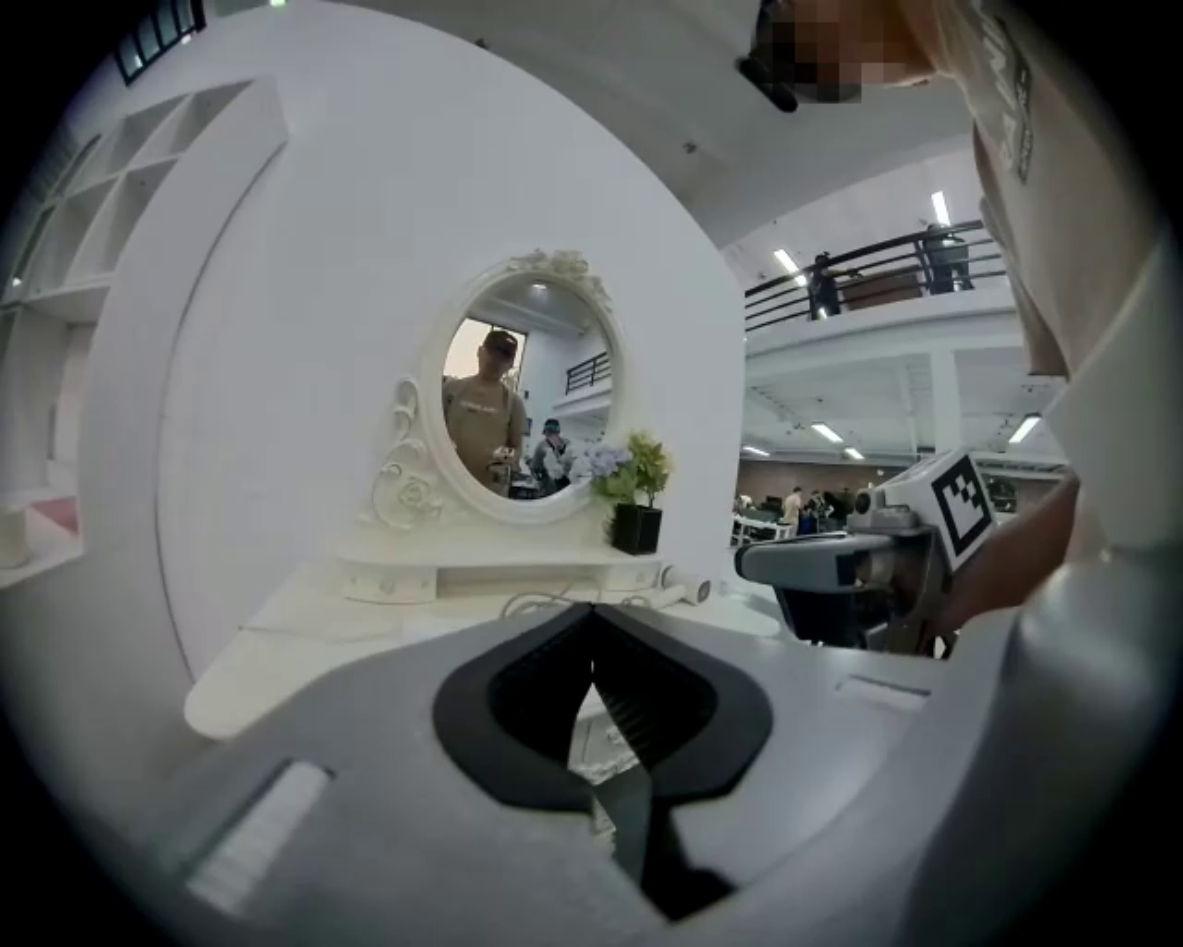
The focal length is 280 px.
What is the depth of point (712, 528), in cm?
108.2
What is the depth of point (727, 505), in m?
1.14
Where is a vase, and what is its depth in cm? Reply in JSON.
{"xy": [634, 524], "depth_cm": 71.0}
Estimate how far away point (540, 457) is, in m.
0.71
